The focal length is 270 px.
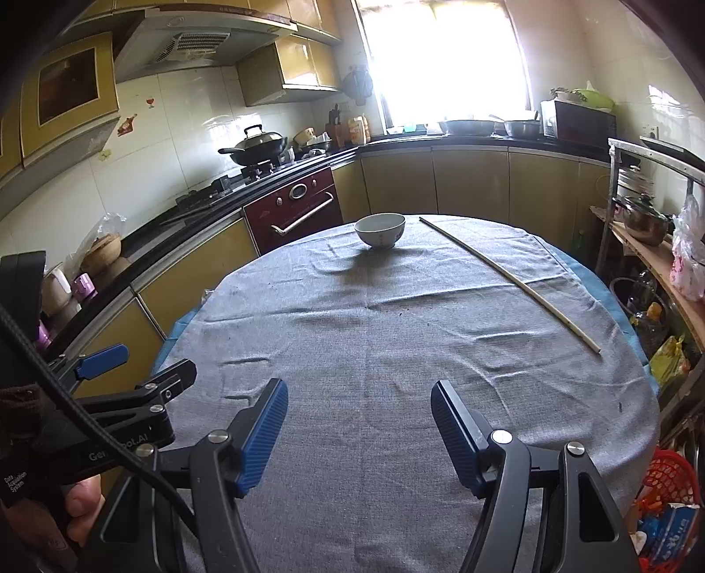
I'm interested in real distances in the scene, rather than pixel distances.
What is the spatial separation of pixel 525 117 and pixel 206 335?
189.7 centimetres

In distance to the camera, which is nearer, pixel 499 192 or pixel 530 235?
pixel 530 235

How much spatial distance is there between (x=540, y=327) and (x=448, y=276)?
18.8 centimetres

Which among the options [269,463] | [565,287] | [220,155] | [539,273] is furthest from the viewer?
[220,155]

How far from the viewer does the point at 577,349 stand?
26.8cm

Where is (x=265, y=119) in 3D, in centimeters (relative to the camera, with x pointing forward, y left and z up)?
(137.2, 59.5, 124.8)

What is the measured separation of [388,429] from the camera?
261 millimetres

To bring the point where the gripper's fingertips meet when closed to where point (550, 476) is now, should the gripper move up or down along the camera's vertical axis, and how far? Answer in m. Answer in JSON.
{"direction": "down", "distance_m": 0.020}

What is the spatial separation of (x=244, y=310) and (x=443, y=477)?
445 millimetres

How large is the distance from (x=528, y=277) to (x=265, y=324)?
0.468 meters

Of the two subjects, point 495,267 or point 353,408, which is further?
point 495,267

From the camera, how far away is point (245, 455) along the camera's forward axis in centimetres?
7.5

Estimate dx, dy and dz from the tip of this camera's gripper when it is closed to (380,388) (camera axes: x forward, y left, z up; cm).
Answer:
(17.6, -2.7, -5.3)

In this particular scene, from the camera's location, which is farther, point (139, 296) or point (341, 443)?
point (139, 296)

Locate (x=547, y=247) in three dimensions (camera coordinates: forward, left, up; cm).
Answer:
(47.1, -41.4, 13.8)

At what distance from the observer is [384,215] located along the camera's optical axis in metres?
0.608

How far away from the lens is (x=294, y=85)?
1123 millimetres

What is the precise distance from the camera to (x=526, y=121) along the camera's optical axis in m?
1.087

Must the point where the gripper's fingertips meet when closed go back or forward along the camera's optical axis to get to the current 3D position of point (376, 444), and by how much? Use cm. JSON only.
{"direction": "forward", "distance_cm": 12.0}

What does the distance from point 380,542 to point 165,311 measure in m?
0.669

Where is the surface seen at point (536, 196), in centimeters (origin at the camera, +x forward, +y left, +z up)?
(112.1, -95.4, 60.7)

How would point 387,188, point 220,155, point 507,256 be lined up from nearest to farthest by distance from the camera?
point 507,256, point 220,155, point 387,188

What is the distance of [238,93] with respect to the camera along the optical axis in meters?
1.117

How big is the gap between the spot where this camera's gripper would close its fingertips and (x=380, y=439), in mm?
157

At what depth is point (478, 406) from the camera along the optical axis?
0.843 feet

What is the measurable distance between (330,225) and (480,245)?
820mm

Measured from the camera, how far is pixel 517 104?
1.247m
